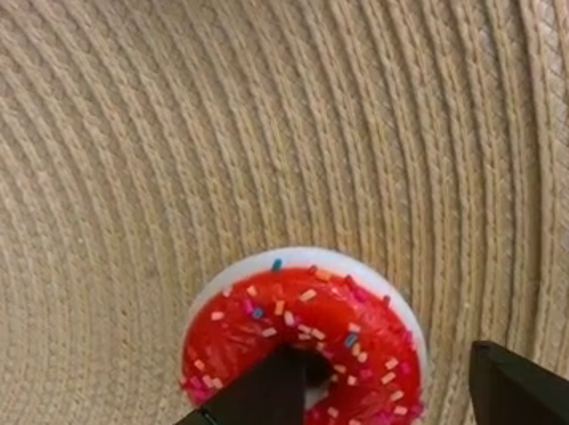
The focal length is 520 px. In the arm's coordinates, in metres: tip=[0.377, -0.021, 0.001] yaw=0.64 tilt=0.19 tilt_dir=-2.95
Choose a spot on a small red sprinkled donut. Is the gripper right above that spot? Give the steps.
Small red sprinkled donut: at (305, 363)
Where the gripper would land: (399, 368)
Error right in the image: about -0.017 m
Error up in the image: about 0.006 m
Image right, in the arm's axes = (cos(yaw), sin(yaw)) = (cos(0.64), sin(0.64)) = (0.802, 0.597)
Image up, in the arm's axes = (-sin(yaw), cos(yaw)) = (-0.597, 0.802)
Move = error right * image right + error up * image up = -0.017 * (0.802, 0.597) + 0.006 * (-0.597, 0.802) = (-0.017, -0.005) m
Goal = tip + move = (0.377, -0.021) + (-0.017, -0.005) = (0.360, -0.026) m
Distance to move = sqrt((-0.017)^2 + (-0.005)^2) = 0.018 m
Lined up (within 0.02 m)? 0.018 < 0.02, so yes
